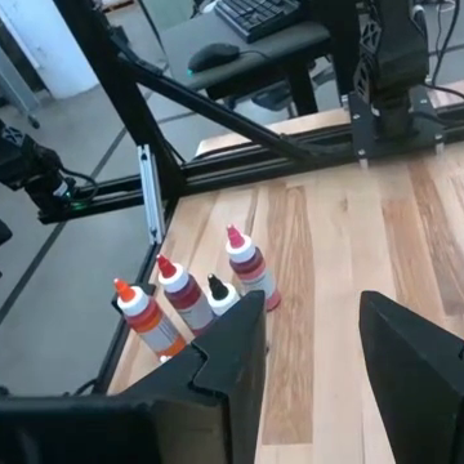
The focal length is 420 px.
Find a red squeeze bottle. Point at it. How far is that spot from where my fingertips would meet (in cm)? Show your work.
Where the fingertips would meet: at (313, 306), depth ≈ 10.9 cm
Red squeeze bottle: at (248, 262), depth ≈ 42.3 cm
Ahead = object depth - fingertip depth = 42.3 - 10.9 = 31.4 cm
Right of the fingertips ≈ -3.6 cm
Down from the fingertips ≈ 0.9 cm
Total distance = √(ahead² + right² + down²) = √(31.4² + (-3.6)² + 0.9²) = 31.6 cm
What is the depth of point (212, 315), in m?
0.463
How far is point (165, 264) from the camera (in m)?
0.412
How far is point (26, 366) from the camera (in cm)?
170.8
